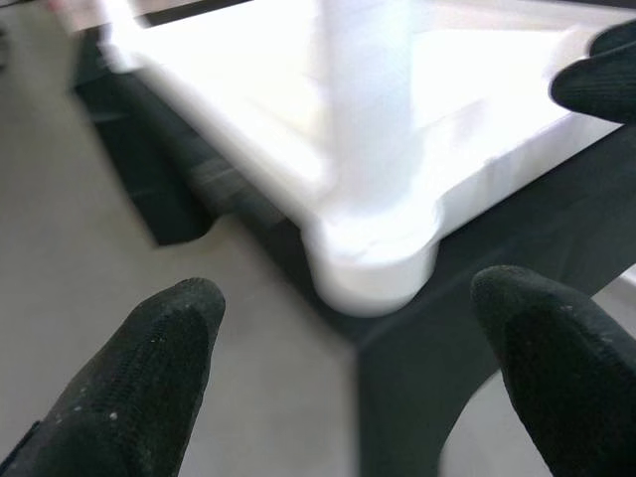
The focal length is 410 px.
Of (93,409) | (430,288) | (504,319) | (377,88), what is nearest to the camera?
(93,409)

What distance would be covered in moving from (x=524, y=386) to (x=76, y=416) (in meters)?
0.077

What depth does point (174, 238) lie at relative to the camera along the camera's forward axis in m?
0.832

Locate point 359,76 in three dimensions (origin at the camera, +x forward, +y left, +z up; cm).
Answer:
(12.9, -1.0, 5.1)

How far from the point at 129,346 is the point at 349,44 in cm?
10.1

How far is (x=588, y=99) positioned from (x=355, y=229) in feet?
0.380

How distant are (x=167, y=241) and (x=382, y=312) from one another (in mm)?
727

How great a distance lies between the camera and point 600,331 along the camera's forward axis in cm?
6.6

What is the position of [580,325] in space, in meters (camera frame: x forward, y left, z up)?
(0.069, -0.042, -0.014)

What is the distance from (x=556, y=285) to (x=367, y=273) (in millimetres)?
98

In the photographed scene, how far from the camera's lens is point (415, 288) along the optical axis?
0.188 metres

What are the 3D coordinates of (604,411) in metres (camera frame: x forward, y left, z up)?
(0.063, -0.042, -0.026)

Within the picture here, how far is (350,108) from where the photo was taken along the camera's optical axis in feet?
0.448

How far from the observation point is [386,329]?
188 millimetres

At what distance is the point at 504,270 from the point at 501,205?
147mm

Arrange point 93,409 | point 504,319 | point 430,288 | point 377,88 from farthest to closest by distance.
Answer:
point 430,288, point 377,88, point 504,319, point 93,409

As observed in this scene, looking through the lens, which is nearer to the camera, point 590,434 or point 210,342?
point 590,434

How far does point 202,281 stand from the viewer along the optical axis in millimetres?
101

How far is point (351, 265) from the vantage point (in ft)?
0.568

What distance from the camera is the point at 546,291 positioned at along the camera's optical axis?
0.079 meters

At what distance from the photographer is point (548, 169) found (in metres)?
0.245

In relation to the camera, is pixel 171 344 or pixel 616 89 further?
pixel 616 89

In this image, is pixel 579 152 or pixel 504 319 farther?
pixel 579 152
